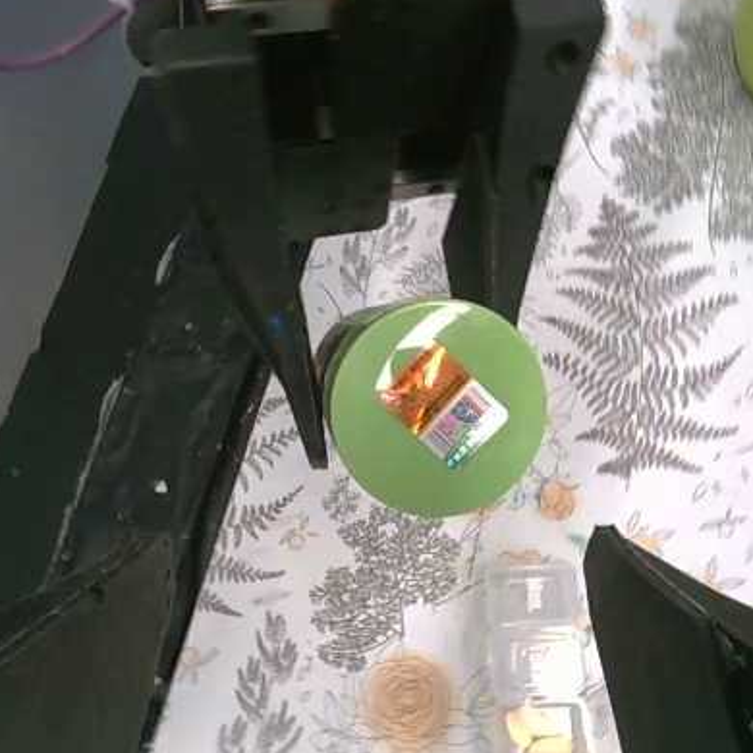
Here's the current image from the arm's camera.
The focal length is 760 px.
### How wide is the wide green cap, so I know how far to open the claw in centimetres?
The span of the wide green cap from edge to edge is 4.8 centimeters.

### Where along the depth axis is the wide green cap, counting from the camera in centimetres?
The wide green cap lies at roughly 16.9 centimeters from the camera.

